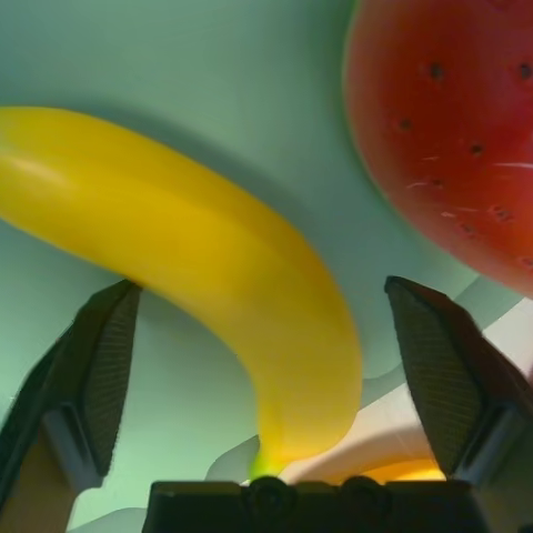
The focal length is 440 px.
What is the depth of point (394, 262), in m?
0.156
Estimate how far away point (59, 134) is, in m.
0.103
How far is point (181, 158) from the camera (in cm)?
11.5
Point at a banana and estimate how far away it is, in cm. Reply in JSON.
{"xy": [201, 268], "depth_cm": 11.7}
